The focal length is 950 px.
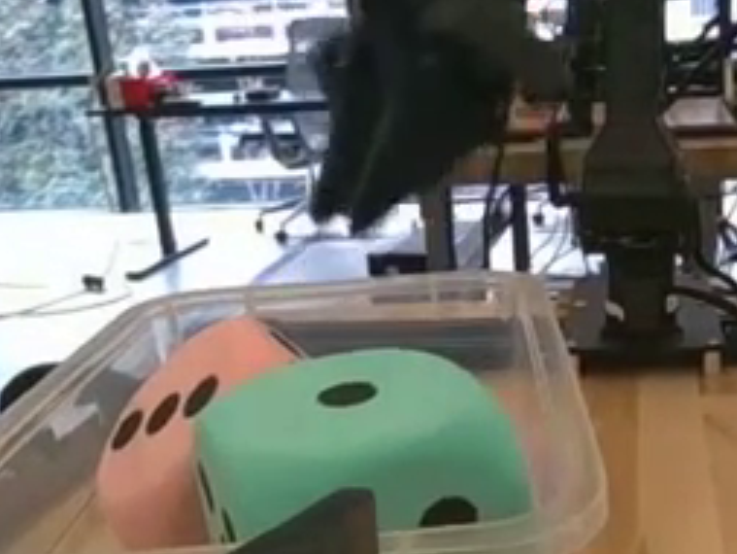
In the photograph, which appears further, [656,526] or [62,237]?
[62,237]

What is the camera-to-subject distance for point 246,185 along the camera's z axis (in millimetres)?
4562

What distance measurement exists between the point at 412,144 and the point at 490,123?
35 millimetres

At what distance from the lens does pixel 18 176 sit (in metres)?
4.95

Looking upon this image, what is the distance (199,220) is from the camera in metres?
4.64

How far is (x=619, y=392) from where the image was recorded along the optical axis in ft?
2.20

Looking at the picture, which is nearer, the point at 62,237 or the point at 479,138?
the point at 479,138

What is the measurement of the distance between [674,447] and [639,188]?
197 millimetres

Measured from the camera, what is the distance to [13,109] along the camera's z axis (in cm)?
489.5

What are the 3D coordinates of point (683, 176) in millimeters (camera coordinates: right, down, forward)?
(227, -74, 662)

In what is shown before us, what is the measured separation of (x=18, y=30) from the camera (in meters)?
4.79

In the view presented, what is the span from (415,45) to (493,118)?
0.153 feet

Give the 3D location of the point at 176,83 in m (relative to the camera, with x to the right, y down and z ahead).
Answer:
(-0.811, -0.840, 4.461)

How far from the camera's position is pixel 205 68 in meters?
4.57

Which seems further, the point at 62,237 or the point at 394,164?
the point at 62,237

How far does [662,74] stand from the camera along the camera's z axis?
2.146ft

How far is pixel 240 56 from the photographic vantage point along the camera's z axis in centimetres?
451.1

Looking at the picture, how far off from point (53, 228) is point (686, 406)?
15.293ft

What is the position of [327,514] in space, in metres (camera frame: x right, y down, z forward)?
(-0.004, 0.024, 0.096)

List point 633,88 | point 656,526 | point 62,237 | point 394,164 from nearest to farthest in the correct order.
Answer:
point 394,164, point 656,526, point 633,88, point 62,237

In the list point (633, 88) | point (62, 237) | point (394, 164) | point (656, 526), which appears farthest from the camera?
point (62, 237)

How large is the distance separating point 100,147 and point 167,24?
0.67 meters

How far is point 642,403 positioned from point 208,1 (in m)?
4.17
